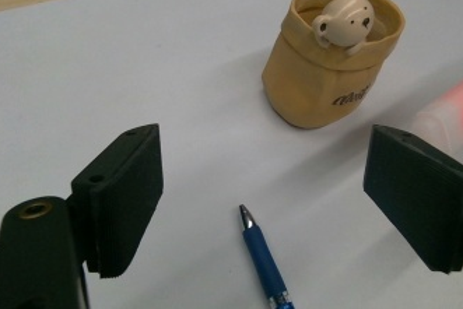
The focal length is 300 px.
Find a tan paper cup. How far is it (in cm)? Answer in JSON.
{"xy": [318, 80], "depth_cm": 19.6}
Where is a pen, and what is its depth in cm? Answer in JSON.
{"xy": [270, 277], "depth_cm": 16.5}
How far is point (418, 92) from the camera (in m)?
0.273
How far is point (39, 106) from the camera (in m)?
0.225
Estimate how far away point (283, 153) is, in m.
0.222
